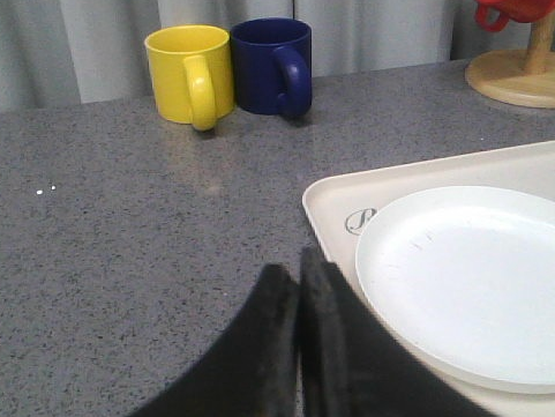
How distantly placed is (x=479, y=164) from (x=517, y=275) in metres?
0.14

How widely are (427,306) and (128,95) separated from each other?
45.3 cm

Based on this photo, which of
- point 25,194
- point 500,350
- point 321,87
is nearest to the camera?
point 500,350

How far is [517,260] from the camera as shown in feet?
1.31

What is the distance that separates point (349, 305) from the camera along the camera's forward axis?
9.8 cm

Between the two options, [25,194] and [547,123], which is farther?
[547,123]

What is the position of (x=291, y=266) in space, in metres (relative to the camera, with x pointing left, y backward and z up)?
(-0.010, -0.414, -0.042)

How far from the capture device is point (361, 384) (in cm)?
7.4

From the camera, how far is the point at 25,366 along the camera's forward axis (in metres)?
0.36

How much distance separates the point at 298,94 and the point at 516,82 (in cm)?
25.7

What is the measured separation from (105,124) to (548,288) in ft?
1.51

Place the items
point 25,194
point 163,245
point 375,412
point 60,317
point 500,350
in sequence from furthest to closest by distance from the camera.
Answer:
1. point 25,194
2. point 163,245
3. point 60,317
4. point 500,350
5. point 375,412

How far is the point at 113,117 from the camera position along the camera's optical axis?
2.058 feet

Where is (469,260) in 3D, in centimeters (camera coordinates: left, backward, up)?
(-13.6, -40.2, -3.7)

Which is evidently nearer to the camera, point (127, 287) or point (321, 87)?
point (127, 287)

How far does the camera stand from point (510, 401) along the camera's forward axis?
12.32 inches

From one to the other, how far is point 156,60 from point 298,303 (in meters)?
0.51

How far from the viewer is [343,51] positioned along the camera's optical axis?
69.4cm

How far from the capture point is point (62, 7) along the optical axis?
0.60 metres

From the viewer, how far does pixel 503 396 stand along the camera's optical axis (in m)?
0.32

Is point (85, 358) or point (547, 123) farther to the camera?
point (547, 123)

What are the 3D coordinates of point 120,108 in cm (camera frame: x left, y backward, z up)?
(17.8, -64.5, 11.4)

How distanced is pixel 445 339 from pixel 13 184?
39.8cm
